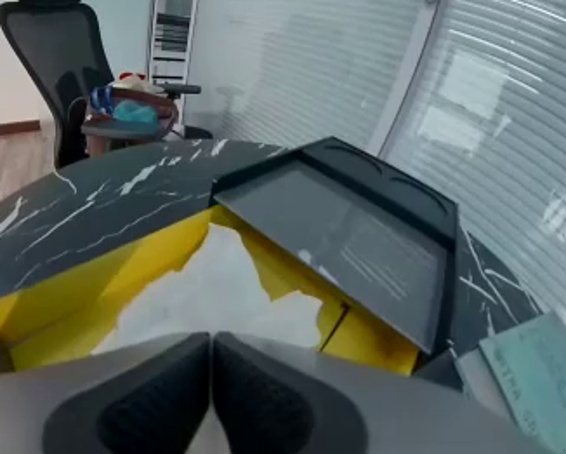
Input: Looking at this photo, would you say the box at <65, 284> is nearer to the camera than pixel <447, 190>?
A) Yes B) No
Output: A
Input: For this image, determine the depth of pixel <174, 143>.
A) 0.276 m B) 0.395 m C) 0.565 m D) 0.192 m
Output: B
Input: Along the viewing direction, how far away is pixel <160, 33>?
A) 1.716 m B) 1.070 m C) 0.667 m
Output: A
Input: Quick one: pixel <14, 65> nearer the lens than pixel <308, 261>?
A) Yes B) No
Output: B
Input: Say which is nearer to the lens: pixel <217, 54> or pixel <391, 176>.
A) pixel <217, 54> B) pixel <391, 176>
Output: B
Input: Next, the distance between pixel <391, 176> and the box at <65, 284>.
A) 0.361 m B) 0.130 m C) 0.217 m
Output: A
